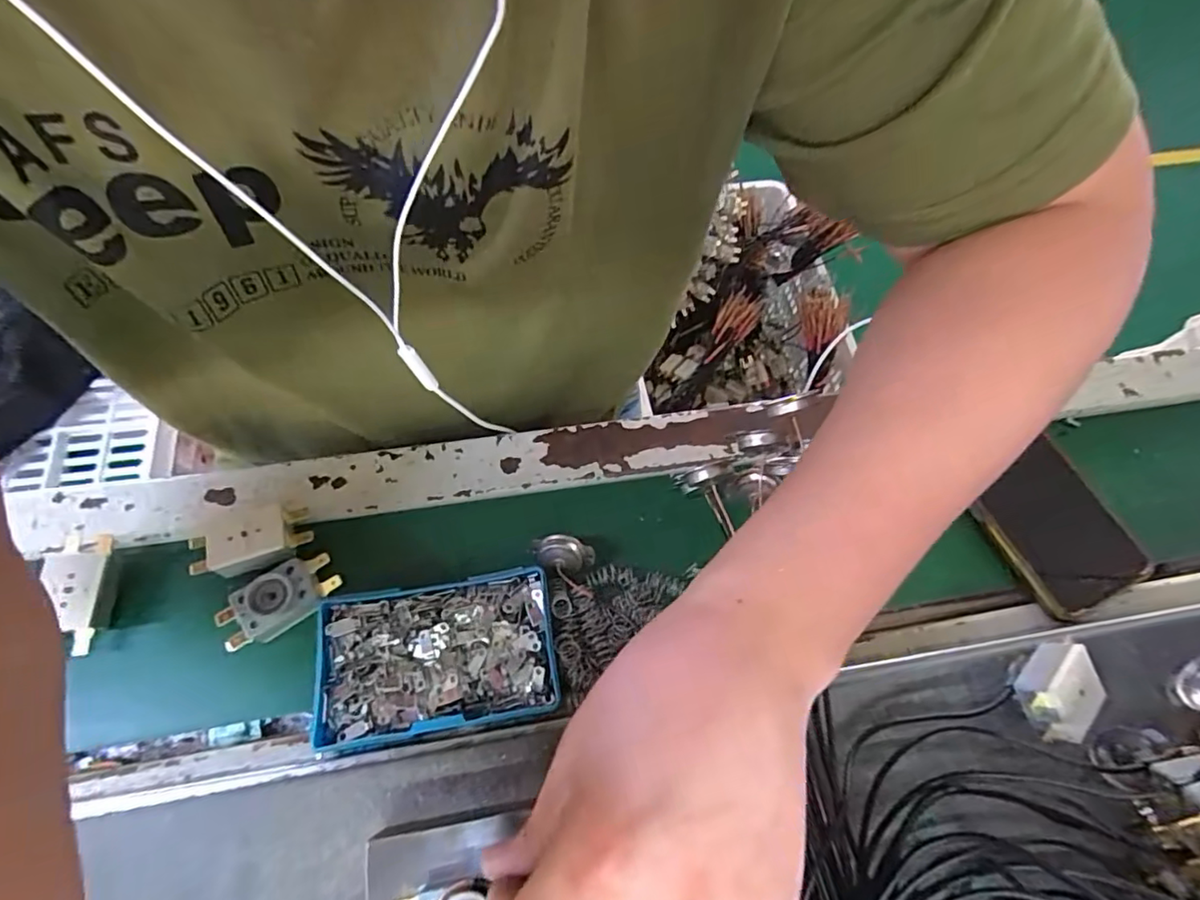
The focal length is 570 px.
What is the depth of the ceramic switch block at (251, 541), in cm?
31.0
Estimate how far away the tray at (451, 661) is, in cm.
29.8
